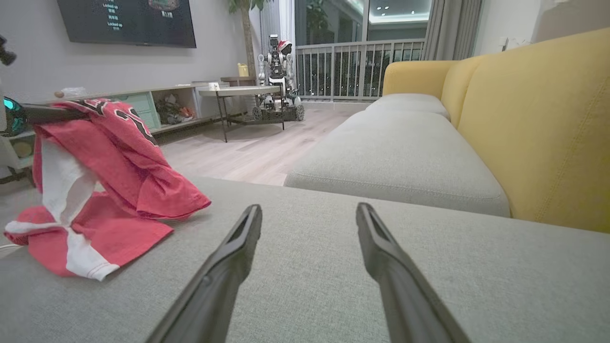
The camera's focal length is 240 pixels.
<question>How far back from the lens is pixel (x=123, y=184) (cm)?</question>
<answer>about 34.3 cm</answer>
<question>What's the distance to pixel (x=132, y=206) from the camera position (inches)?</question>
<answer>about 13.7 in</answer>
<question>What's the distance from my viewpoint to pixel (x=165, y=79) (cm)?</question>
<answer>about 250.8 cm</answer>
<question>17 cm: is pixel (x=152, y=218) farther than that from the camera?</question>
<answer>yes</answer>
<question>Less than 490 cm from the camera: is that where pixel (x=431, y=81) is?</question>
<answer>yes</answer>
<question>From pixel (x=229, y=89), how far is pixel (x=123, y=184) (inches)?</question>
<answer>about 81.2 in</answer>
